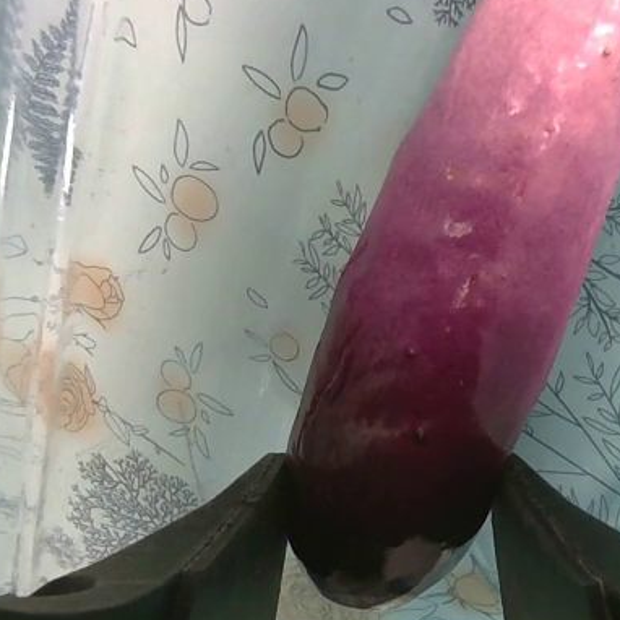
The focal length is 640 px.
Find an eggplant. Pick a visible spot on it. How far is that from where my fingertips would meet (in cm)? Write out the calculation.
Where the fingertips would meet: at (392, 467), depth ≈ 14.9 cm
Eggplant: at (465, 273), depth ≈ 10.4 cm
Ahead = object depth − fingertip depth = 10.4 − 14.9 = -4.5 cm
Right of the fingertips ≈ 1.2 cm
Down from the fingertips ≈ -3.7 cm
Distance = √(ahead² + right² + down²) = √((-4.5)² + 1.2² + (-3.7)²) = 5.9 cm
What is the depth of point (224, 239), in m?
0.160
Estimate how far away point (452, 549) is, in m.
0.128
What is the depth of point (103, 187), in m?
0.163
